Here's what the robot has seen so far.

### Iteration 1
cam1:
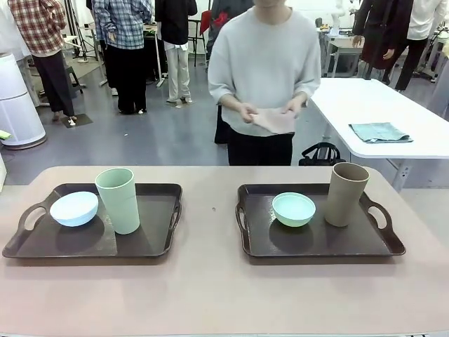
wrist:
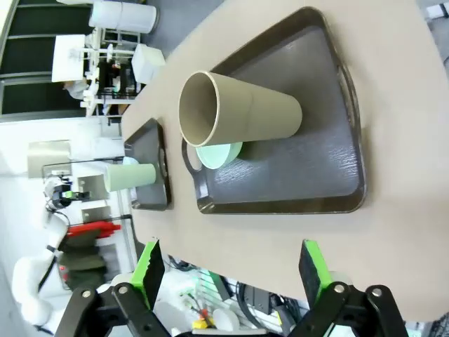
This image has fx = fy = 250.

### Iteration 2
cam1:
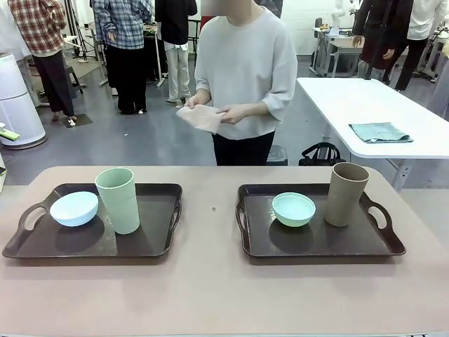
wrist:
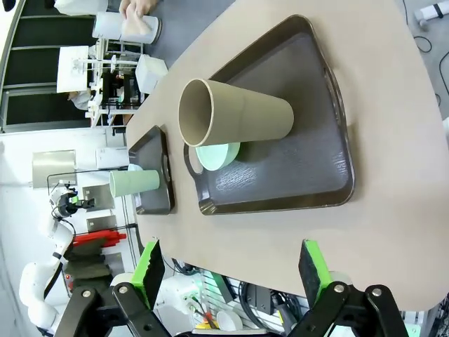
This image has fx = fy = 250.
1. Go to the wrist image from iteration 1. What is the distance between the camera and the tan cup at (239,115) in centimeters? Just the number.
27
